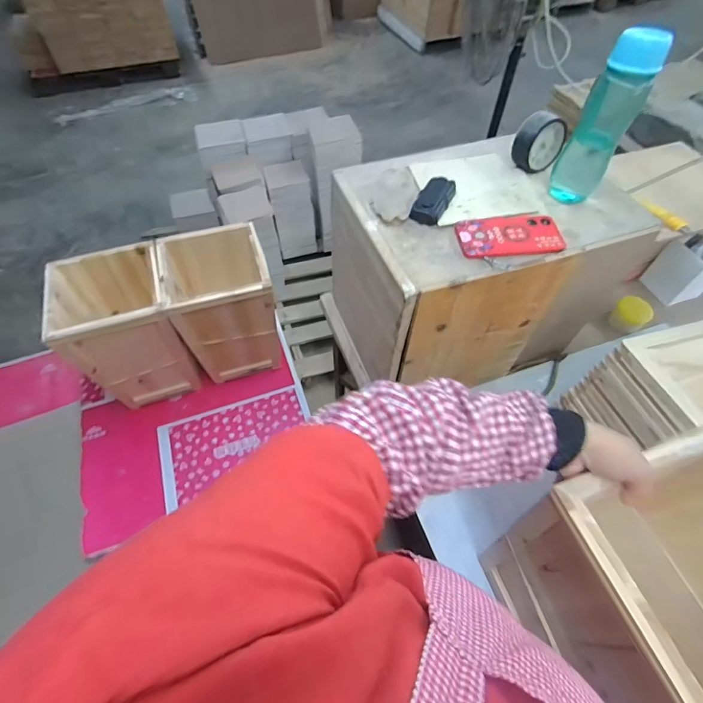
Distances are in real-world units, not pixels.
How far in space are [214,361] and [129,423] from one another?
318 millimetres

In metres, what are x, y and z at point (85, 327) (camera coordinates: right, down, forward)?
(-0.582, -0.053, 0.872)

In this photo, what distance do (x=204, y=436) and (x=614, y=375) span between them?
979 mm

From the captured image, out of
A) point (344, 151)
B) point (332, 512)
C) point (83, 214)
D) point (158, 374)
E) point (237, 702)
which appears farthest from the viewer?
point (83, 214)

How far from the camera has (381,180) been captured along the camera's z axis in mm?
658

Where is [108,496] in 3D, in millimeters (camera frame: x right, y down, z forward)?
(-626, 374, 1028)

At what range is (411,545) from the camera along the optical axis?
0.71 m

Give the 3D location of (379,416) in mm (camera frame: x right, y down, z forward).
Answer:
(22, 51, 313)

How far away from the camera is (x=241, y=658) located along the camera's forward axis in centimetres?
11.7

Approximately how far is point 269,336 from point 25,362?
3.996 ft

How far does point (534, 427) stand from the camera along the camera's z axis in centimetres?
36.3

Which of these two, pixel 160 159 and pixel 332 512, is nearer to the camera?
pixel 332 512

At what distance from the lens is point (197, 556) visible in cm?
13.9

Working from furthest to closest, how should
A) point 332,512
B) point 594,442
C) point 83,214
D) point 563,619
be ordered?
1. point 83,214
2. point 563,619
3. point 594,442
4. point 332,512

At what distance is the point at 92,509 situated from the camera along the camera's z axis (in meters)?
1.00

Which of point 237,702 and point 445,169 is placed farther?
point 445,169

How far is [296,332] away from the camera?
5.540 ft

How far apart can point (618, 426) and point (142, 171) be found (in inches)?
106.71

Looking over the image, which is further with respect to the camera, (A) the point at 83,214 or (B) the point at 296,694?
(A) the point at 83,214

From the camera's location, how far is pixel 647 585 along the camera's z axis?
57.1cm

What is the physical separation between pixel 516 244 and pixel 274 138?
144.3 cm

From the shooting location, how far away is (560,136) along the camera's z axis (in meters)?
0.73

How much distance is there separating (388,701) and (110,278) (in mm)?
1106
